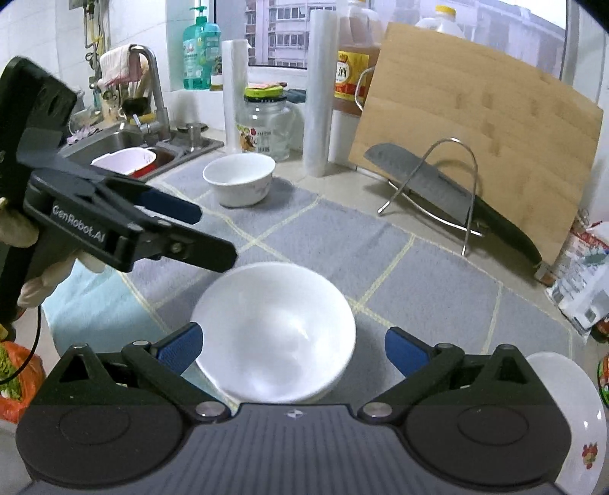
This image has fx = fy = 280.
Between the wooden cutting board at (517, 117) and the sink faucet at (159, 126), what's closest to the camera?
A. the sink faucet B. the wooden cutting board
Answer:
B
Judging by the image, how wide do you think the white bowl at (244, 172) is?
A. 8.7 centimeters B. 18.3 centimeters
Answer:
A
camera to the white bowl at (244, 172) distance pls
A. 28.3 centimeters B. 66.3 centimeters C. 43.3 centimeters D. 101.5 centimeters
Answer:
C
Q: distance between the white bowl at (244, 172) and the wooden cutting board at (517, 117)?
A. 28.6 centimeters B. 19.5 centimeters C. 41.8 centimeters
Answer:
C
